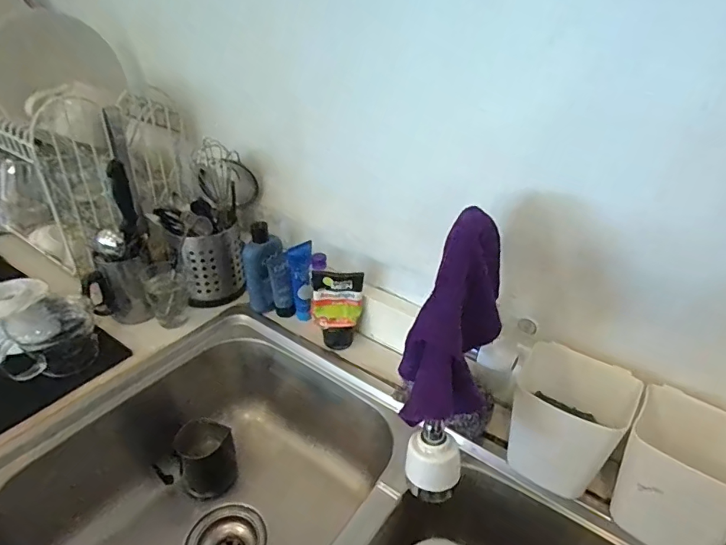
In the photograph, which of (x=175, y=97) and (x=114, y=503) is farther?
(x=175, y=97)

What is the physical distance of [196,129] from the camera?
2.723 ft

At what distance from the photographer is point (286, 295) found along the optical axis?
78.3 cm

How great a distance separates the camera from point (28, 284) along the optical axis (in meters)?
0.725

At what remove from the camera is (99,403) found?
2.103 ft

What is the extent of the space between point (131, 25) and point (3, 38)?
0.188m

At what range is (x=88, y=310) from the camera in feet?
2.223

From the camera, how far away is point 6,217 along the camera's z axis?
0.874 meters

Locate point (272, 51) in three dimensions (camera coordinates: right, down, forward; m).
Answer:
(-0.136, -0.332, 0.700)

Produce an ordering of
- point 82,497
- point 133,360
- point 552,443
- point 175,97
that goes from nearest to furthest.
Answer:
point 552,443, point 82,497, point 133,360, point 175,97

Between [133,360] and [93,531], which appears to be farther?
[133,360]

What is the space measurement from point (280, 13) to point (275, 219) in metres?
0.322

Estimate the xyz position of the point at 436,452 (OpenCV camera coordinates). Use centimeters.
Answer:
(6.5, 15.8, 41.0)

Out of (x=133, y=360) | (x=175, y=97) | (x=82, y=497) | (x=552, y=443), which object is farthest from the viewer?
(x=175, y=97)

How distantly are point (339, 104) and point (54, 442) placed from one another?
0.607 m

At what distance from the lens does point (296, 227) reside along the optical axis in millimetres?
794

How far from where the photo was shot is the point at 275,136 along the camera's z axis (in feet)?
2.495

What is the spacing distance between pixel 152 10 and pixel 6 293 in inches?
19.51

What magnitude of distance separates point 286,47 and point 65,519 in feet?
2.336

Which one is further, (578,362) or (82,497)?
(82,497)

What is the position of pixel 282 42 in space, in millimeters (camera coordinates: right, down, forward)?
(-119, -342, 692)

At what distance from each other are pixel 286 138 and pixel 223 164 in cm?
11.1

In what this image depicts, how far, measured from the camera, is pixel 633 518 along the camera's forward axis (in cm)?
46.3
